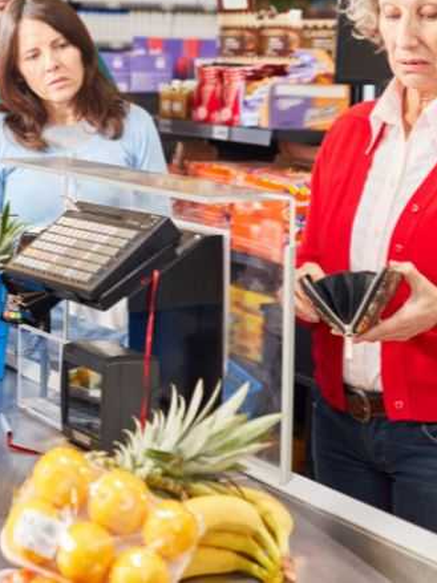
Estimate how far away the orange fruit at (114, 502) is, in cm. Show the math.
Endpoints: (116, 468), (116, 535)
True size ≈ 7.9 cm
Apparent size = 535 - 468 = 67 px
Focal length ≈ 1350 px
Distance = focal length · true size / apparent size = 1350 · 7.9 / 67 = 159.2 cm
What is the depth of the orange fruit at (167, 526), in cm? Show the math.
Endpoints: (146, 516), (196, 543)
True size ≈ 6.8 cm
Apparent size = √((196 - 146)² + (543 - 516)²) = 57 px
Distance = focal length · true size / apparent size = 1350 · 6.8 / 57 = 161.1 cm
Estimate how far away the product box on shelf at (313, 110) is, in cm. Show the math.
Endpoints: (266, 103), (350, 105)
True size ≈ 29.1 cm
Apparent size = √((350 - 266)² + (105 - 103)²) = 84 px
Distance = focal length · true size / apparent size = 1350 · 29.1 / 84 = 467.7 cm
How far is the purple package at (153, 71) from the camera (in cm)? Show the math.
Endpoints: (127, 67), (173, 68)
True size ≈ 24.6 cm
Apparent size = √((173 - 127)² + (68 - 67)²) = 46 px
Distance = focal length · true size / apparent size = 1350 · 24.6 / 46 = 722.0 cm
